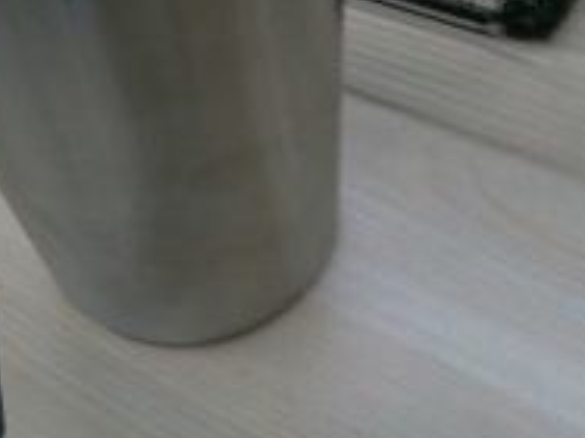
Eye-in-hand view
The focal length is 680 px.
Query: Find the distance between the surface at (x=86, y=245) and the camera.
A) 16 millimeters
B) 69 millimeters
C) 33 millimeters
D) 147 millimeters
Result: D) 147 millimeters
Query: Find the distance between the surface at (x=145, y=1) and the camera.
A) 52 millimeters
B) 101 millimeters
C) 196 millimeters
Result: B) 101 millimeters
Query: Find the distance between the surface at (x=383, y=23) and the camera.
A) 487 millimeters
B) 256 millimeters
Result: B) 256 millimeters
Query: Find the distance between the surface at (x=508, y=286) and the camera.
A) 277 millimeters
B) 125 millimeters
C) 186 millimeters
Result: C) 186 millimeters
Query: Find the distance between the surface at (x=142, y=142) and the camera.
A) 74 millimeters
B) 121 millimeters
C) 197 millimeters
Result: B) 121 millimeters
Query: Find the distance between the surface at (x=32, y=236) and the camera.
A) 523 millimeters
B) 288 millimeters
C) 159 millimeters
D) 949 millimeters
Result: C) 159 millimeters
